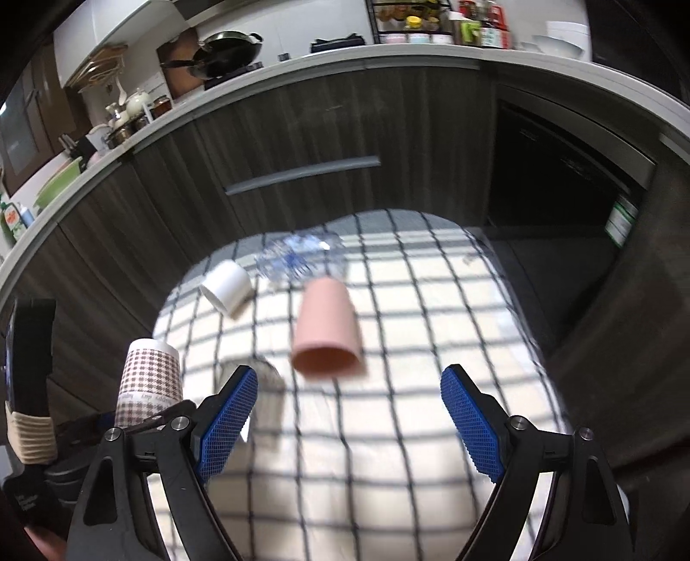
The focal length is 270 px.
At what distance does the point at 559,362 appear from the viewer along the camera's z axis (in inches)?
20.07

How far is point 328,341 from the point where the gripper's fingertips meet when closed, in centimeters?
12.1

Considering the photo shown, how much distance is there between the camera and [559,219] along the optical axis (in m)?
0.46

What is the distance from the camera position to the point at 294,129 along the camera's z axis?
2.405ft

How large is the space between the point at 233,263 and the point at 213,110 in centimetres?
69.5

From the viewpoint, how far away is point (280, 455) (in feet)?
0.80

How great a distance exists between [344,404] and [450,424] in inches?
4.64

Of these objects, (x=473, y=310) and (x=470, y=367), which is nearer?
(x=470, y=367)

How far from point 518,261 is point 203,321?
868 mm

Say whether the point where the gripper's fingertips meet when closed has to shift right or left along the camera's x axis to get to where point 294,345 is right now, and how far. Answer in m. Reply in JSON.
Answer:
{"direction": "left", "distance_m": 0.056}

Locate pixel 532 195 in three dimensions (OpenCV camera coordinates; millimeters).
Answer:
(502, -279, 559)

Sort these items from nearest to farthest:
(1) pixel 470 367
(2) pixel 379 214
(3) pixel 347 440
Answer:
(3) pixel 347 440 → (1) pixel 470 367 → (2) pixel 379 214

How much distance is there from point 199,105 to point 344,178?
595 mm

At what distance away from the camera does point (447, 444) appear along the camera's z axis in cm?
22.6

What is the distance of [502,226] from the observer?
80.6 centimetres

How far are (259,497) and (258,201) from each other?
3.195 feet

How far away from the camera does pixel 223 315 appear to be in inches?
15.48

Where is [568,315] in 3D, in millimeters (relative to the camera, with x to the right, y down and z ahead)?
(525, 43, 473)

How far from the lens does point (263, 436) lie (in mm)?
262

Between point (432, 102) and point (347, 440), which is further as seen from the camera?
point (432, 102)

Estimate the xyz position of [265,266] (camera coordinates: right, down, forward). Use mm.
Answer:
(-122, -45, 374)

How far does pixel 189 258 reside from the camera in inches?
45.89

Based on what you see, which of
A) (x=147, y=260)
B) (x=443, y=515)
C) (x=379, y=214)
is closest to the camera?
(x=443, y=515)

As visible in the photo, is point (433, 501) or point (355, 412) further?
point (355, 412)

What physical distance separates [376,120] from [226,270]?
2.240 feet

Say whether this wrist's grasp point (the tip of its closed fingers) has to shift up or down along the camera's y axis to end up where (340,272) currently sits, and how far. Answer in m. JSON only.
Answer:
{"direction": "up", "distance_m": 0.073}

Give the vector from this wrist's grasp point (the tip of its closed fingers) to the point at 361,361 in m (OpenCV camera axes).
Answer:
(0.014, 0.039, 0.178)
